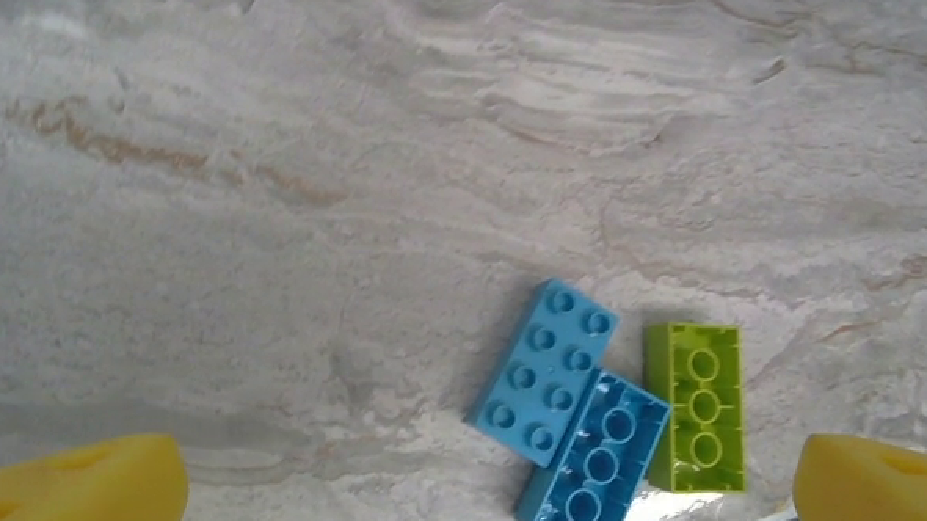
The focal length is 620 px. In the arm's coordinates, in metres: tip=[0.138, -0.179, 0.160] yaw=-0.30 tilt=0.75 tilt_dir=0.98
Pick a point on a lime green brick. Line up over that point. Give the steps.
Lime green brick: pixel (694, 361)
Spot straight below the gripper: (391, 430)
Offset right in the image ≈ 0.120 m
Offset up in the image ≈ 0.026 m
Image right, in the arm's axes = (cos(yaw), sin(yaw)) = (cos(-0.30), sin(-0.30)) = (0.955, -0.296)
Image up, in the arm's axes = (-sin(yaw), cos(yaw)) = (0.296, 0.955)
Move = offset right * image right + offset up * image up = 0.120 * (0.955, -0.296) + 0.026 * (0.296, 0.955) = (0.122, -0.011) m
Goal = tip + move = (0.138, -0.179) + (0.122, -0.011) = (0.260, -0.190) m
Distance to move = sqrt(0.122^2 + (-0.011)^2) = 0.122 m
Already lined up (within 0.02 m)? 0.122 >= 0.02, so no
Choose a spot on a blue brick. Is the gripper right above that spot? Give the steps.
Blue brick: pixel (546, 369)
Spot straight below the gripper: (391, 430)
Offset right in the image ≈ 0.054 m
Offset up in the image ≈ 0.022 m
Image right, in the arm's axes = (cos(yaw), sin(yaw)) = (cos(-0.30), sin(-0.30)) = (0.955, -0.296)
Image up, in the arm's axes = (-sin(yaw), cos(yaw)) = (0.296, 0.955)
Move = offset right * image right + offset up * image up = 0.054 * (0.955, -0.296) + 0.022 * (0.296, 0.955) = (0.058, 0.005) m
Goal = tip + move = (0.138, -0.179) + (0.058, 0.005) = (0.196, -0.174) m
Distance to move = sqrt(0.058^2 + 0.005^2) = 0.058 m
Lined up (within 0.02 m)? 0.058 >= 0.02, so no
